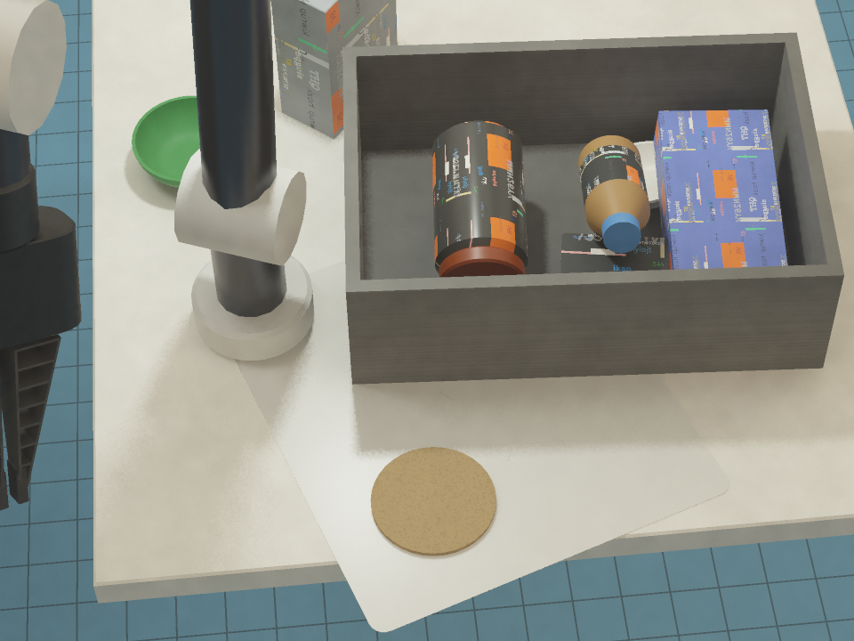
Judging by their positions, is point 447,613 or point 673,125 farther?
point 447,613

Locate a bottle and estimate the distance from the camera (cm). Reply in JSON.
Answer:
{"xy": [614, 191], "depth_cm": 167.8}

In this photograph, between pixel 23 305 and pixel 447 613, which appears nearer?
pixel 23 305

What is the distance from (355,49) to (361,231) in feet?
0.51

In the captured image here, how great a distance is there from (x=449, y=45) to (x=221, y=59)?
31.7 centimetres

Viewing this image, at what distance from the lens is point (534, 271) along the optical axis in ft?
5.82

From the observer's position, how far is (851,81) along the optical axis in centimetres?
280.4

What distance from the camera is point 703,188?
5.642ft

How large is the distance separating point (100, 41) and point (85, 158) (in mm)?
802

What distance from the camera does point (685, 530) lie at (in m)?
1.62

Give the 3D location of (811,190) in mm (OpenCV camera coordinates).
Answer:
(304, -103, 1678)

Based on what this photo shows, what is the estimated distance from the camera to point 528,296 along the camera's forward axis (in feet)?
5.34

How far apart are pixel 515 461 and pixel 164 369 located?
29.7 cm

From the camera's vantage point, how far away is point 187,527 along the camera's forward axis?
1.63m

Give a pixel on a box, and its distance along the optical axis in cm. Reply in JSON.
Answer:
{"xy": [718, 190], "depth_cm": 171.9}

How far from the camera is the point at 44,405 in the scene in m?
1.28

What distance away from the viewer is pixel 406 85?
1796 mm

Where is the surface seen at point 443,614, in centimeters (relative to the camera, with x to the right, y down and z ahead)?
(1.8, 32.2, 232.5)

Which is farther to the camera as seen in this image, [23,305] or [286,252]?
[286,252]
